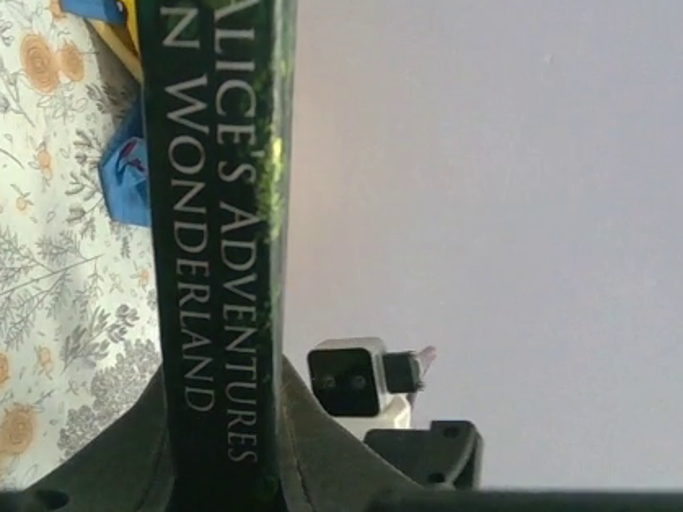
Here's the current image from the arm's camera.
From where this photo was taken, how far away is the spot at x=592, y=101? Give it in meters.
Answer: 0.683
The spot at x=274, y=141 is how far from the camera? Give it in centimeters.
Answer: 6.8
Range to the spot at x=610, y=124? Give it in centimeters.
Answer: 68.1
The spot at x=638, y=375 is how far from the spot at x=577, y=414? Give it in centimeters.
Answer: 6.7
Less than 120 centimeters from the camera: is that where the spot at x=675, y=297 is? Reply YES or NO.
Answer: YES.
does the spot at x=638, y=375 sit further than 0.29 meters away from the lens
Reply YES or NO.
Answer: YES.
